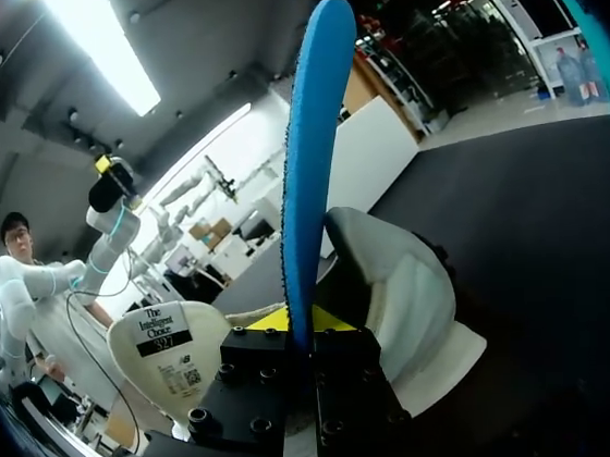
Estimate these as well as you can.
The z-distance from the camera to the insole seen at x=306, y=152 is 3.0 inches.
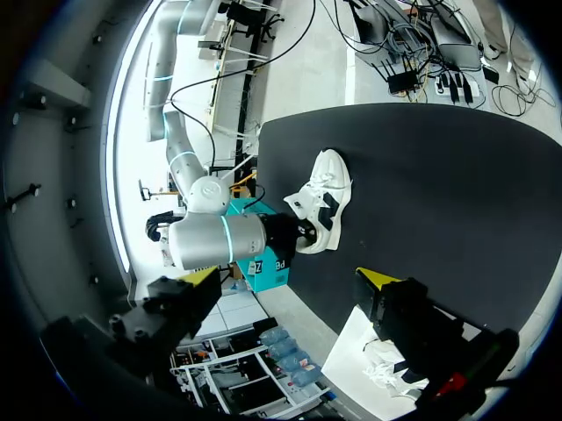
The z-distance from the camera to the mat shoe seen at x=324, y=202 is 18.2 inches.
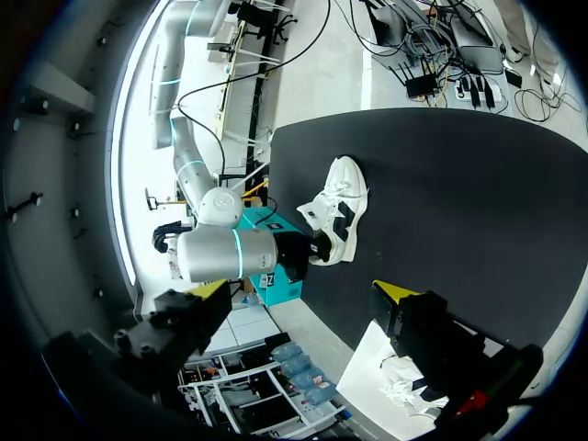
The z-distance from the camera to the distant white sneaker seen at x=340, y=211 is 18.3 inches.
